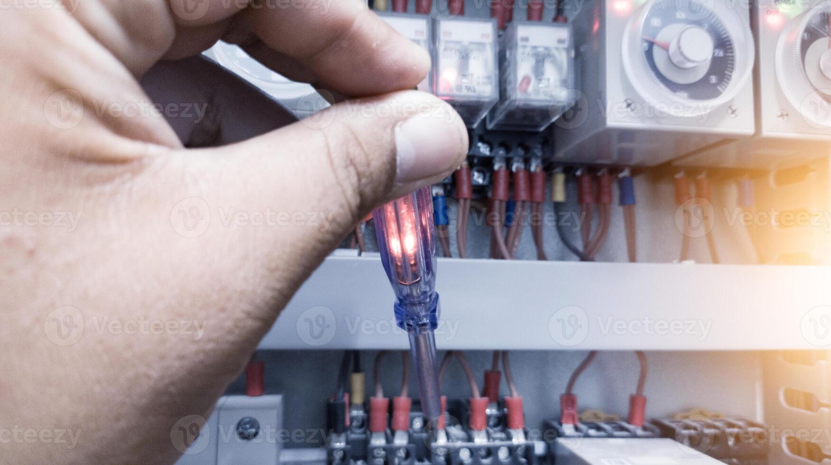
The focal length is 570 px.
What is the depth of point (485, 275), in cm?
16.8
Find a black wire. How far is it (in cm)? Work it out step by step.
Location: (566, 237)
Edge pixels: (554, 202), (582, 261)
Apparent size = √((582 - 554)² + (261 - 202)²) = 65 px
Real size ≈ 2.3 cm
Distance from the camera = focal length · real size / apparent size = 570 · 2.3 / 65 = 20.2 cm
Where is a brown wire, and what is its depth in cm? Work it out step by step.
Location: (499, 233)
Edge pixels: (496, 200), (505, 259)
Apparent size = √((505 - 496)² + (259 - 200)²) = 60 px
Real size ≈ 1.9 cm
Distance from the camera = focal length · real size / apparent size = 570 · 1.9 / 60 = 18.1 cm
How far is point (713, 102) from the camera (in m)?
0.159
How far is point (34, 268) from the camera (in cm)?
7.4
